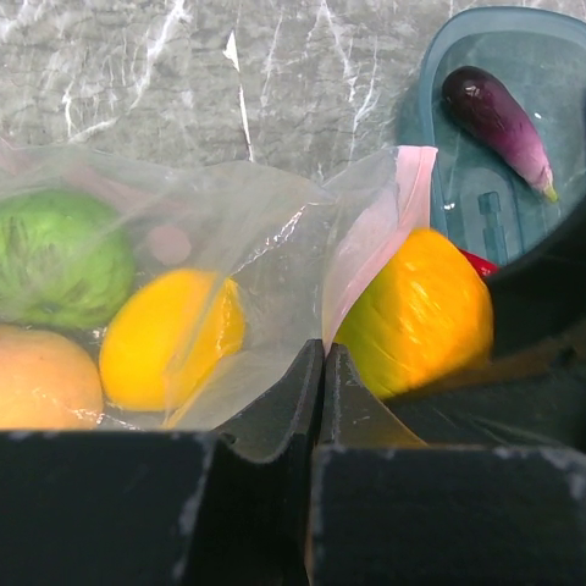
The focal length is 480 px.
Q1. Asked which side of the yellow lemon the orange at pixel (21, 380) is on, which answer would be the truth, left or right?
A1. Left.

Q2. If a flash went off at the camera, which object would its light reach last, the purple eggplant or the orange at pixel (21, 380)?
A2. The purple eggplant.

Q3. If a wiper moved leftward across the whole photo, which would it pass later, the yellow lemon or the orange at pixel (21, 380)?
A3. The orange.

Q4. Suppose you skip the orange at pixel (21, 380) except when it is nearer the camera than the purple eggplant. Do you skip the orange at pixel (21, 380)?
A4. No.

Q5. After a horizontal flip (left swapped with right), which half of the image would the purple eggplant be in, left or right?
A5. Left.

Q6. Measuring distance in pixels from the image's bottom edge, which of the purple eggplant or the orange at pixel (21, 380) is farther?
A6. The purple eggplant.

